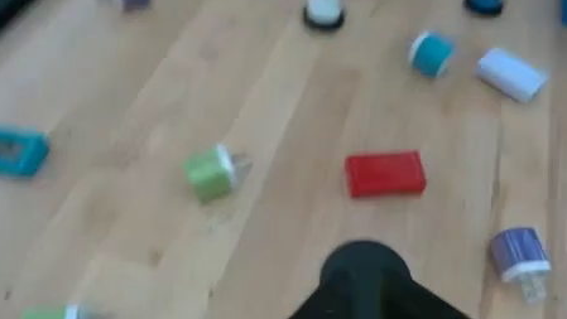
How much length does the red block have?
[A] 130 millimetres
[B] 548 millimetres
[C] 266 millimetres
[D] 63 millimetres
D
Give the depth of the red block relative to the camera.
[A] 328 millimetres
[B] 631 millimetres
A
